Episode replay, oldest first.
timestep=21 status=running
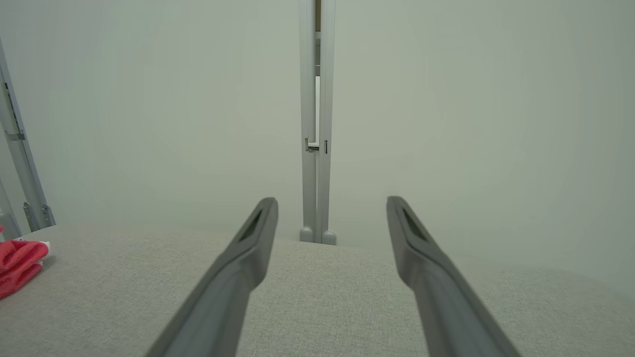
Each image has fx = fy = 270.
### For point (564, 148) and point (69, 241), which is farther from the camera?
point (564, 148)

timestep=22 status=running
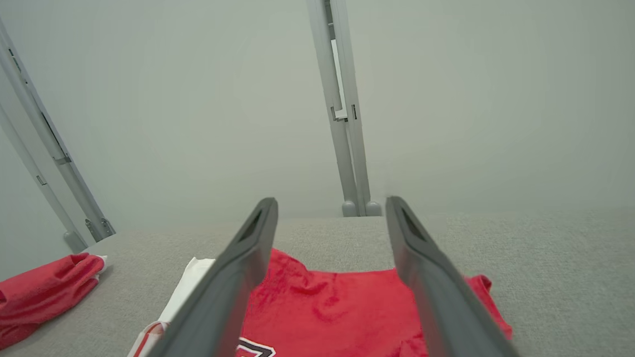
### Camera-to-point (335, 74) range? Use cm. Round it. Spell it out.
sixty-five centimetres

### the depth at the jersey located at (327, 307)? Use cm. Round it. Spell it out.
twenty-seven centimetres

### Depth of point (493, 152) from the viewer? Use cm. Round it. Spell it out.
sixty-one centimetres

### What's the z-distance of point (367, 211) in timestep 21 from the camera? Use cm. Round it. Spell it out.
seventy-five centimetres

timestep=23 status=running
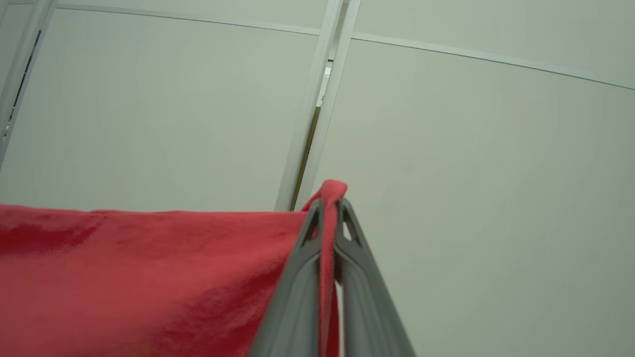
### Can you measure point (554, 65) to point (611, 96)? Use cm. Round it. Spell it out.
fifteen centimetres

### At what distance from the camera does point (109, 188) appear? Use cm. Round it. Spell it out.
seventy-eight centimetres

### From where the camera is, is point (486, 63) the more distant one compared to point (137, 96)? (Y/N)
N

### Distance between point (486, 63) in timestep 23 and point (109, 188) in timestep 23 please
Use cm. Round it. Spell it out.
one hundred six centimetres

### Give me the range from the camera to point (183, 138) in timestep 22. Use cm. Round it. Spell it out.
eighty-three centimetres

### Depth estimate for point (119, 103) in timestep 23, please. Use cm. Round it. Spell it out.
eighty-one centimetres

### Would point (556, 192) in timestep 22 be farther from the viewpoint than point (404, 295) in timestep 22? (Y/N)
Y

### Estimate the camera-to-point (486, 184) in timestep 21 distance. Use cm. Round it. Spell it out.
sixty-six centimetres

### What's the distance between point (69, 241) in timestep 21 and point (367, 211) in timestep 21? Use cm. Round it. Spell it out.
sixty-four centimetres

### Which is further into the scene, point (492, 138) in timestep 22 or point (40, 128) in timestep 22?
point (40, 128) in timestep 22

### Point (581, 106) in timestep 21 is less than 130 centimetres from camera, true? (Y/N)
Y

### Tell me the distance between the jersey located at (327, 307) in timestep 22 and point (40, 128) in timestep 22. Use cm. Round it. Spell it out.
one hundred twenty centimetres

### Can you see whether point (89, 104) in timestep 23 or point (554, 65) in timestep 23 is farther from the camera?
point (89, 104) in timestep 23

